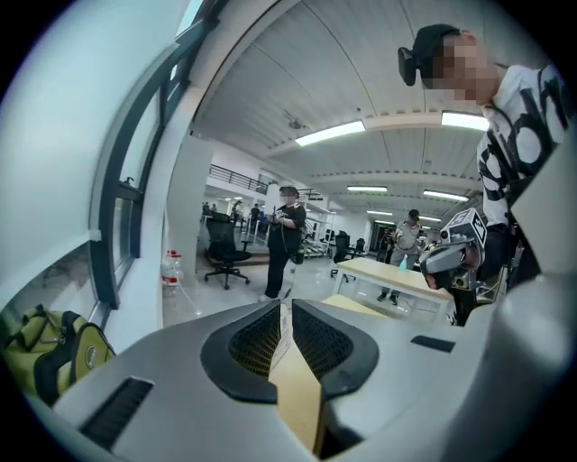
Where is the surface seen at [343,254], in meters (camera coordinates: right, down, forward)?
(1.374, 0.473, 3.150)

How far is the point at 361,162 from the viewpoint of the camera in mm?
2817

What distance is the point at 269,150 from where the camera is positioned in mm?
3104

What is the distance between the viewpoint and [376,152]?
2246 millimetres

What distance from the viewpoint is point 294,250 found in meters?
1.660

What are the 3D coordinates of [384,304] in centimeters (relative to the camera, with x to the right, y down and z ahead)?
(178.9, 128.9, 203.8)

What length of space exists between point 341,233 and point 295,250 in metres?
2.153

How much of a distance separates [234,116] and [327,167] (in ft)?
8.604

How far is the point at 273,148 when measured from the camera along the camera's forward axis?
2.998 m

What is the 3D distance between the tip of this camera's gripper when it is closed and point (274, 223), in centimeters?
157.1

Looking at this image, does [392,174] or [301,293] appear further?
[392,174]

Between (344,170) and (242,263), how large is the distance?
3.523 metres

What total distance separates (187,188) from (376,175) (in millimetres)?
4071

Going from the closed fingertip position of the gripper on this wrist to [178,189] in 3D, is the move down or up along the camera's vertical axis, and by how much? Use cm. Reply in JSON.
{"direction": "up", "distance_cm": 56.2}

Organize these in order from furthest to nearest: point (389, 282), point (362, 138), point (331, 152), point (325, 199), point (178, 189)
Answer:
point (325, 199) → point (331, 152) → point (362, 138) → point (178, 189) → point (389, 282)

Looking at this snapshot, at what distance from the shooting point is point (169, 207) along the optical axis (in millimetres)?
1206

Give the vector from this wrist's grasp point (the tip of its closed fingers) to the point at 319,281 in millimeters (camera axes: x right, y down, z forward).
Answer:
(675, 931, 2647)

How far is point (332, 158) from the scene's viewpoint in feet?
9.769

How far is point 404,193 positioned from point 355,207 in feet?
6.085

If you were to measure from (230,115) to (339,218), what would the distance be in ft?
16.667

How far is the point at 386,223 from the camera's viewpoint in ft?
15.708

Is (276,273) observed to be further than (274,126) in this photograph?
No

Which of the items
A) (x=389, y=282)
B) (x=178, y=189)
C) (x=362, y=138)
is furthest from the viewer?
(x=362, y=138)

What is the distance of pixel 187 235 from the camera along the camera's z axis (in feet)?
4.570

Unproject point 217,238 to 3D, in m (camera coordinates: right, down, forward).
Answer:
(-1.090, 0.065, 2.009)

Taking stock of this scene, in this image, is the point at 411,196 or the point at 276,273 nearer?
the point at 276,273

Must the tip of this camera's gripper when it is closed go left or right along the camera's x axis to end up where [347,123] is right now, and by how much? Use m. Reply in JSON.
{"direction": "right", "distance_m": 0.792}
